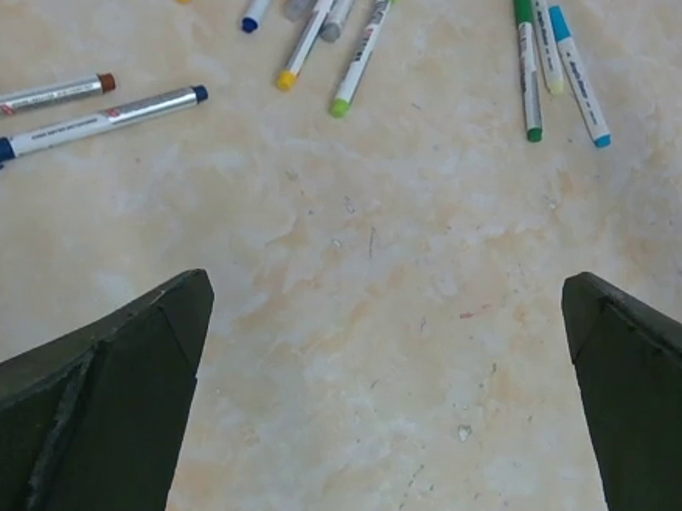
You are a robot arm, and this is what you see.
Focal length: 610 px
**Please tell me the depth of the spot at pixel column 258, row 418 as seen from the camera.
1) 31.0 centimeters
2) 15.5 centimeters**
1) 31.0 centimeters

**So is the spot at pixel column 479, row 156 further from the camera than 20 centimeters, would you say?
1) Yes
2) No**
1) Yes

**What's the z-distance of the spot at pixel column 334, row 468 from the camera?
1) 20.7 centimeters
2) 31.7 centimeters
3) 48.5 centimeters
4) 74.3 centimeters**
2) 31.7 centimeters

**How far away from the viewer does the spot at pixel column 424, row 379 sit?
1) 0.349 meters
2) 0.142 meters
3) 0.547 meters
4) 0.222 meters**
1) 0.349 meters

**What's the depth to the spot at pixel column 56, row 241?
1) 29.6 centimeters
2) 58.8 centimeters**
1) 29.6 centimeters

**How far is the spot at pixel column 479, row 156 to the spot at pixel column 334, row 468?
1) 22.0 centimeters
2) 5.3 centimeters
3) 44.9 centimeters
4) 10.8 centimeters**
1) 22.0 centimeters

